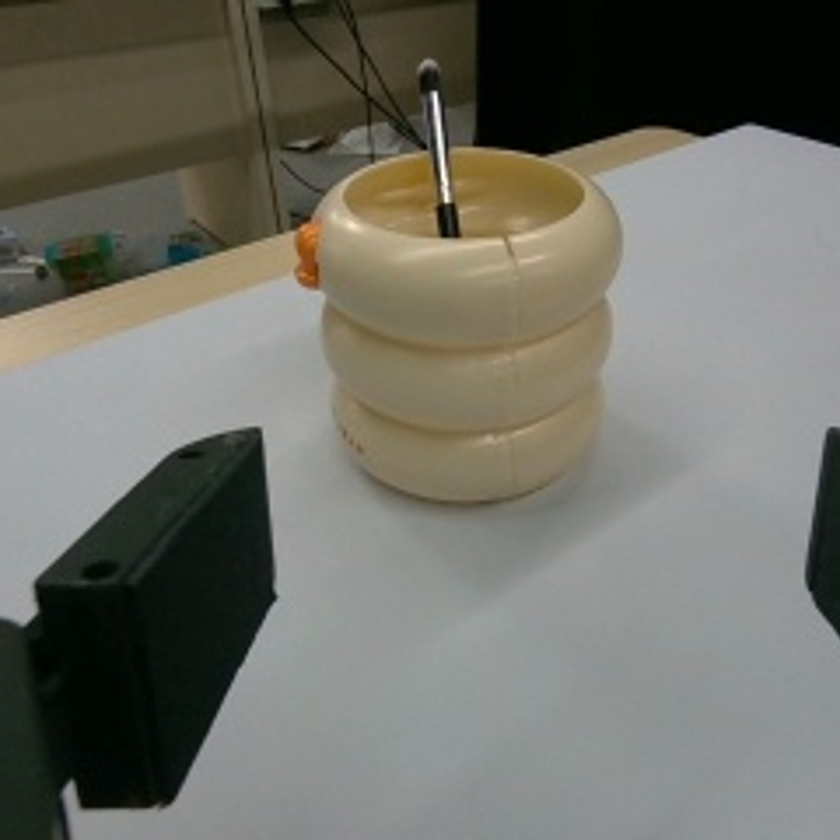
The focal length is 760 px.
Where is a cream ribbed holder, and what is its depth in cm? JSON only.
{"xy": [467, 323], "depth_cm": 21.9}
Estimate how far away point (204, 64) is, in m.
1.45
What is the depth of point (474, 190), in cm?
28.8
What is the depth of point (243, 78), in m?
1.50
